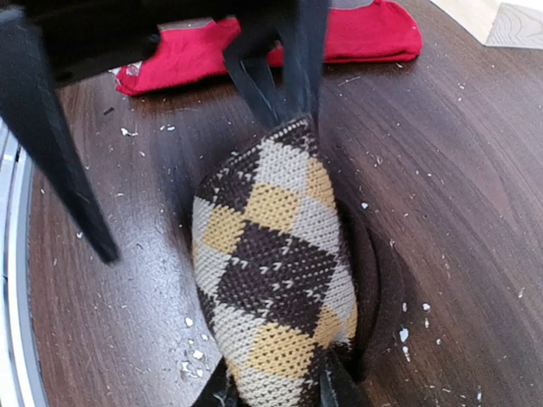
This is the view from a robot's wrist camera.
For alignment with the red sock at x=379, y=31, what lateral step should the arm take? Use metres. 0.078 metres to the right
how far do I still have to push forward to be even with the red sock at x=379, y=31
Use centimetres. 15.9 centimetres
